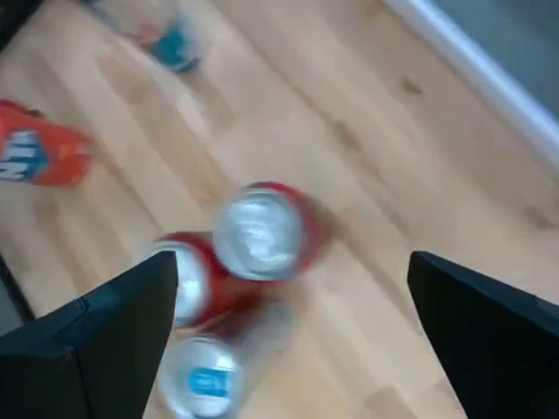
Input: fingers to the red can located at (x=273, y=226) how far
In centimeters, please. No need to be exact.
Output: 11
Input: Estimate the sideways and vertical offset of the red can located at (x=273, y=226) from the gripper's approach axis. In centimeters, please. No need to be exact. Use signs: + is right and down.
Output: (-1, 3)
